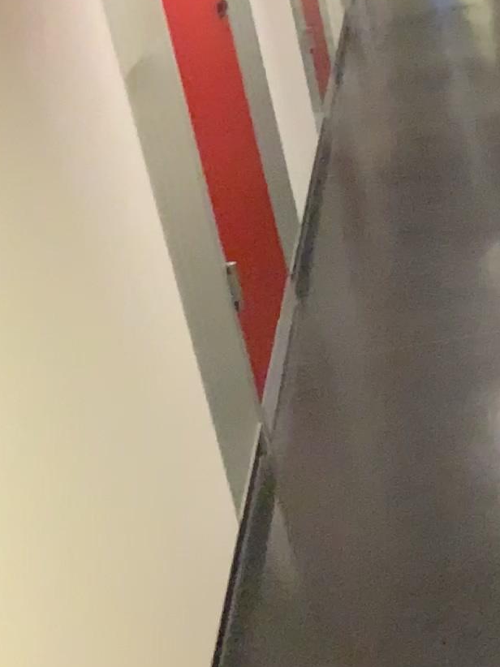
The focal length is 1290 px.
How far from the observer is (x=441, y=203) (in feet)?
15.4

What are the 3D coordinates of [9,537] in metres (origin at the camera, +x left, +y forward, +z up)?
(0.28, 1.51, -0.24)

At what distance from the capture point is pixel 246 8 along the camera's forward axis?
403 centimetres

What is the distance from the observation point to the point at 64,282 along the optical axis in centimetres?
186

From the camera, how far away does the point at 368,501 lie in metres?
2.89

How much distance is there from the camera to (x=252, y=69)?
156 inches

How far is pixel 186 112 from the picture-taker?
3.00 metres

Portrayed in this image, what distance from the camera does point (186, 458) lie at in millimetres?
2421

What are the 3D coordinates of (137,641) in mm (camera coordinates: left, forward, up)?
(166, 1922, -453)

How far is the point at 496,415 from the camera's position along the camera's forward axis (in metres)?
3.12

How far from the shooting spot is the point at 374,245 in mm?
4442
